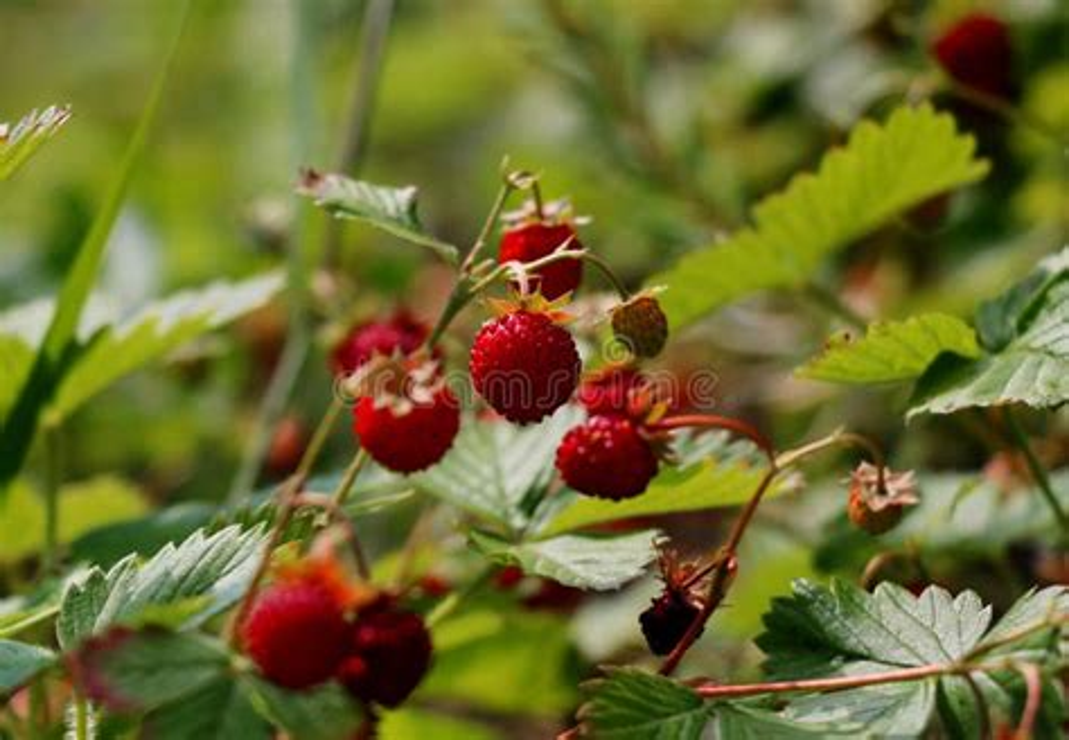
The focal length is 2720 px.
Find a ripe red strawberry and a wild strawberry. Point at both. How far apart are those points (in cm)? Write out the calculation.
Ripe red strawberry: pixel (524, 366), depth ≈ 26.1 cm
Wild strawberry: pixel (404, 411), depth ≈ 26.2 cm
Offset across the image ≈ 1.2 cm
Depth offset = 26.2 - 26.1 = 0.1 cm
Straight-line distance = √(offset across the image² + depth offset²) = √(1.2² + 0.1²) = 1.2 cm
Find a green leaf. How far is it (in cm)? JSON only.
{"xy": [826, 213], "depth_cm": 32.6}
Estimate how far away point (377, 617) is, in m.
0.255
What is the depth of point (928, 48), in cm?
38.1
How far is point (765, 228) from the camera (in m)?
0.327
